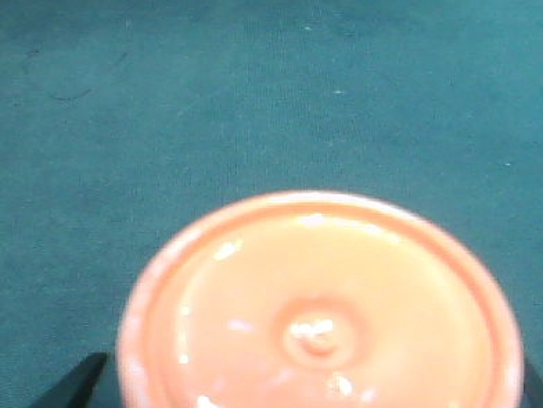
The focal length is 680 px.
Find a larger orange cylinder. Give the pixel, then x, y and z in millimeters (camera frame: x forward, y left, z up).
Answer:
(317, 342), at (83, -6, -17)

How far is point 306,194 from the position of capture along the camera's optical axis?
9.9 centimetres

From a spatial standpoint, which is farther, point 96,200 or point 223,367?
point 96,200

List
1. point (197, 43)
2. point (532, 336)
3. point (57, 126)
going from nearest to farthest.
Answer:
1. point (532, 336)
2. point (57, 126)
3. point (197, 43)

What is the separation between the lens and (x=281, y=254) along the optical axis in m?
0.09

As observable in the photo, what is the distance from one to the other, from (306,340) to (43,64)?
0.71 meters

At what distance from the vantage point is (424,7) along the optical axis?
75.7 centimetres

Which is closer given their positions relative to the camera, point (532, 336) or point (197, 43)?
point (532, 336)

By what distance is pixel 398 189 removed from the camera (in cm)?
56.2

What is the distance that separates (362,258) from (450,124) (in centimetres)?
55.1

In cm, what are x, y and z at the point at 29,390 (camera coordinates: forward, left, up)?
(45.1, 15.5, -12.0)

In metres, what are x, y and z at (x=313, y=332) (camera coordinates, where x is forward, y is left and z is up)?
(0.084, -0.005, -0.016)

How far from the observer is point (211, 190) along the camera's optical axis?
1.878ft

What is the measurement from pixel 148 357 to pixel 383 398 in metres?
0.03

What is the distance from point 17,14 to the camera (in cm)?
80.7

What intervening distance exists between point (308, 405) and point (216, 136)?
1.816ft

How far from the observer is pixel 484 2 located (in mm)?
757

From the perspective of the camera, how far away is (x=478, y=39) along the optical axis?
706 millimetres
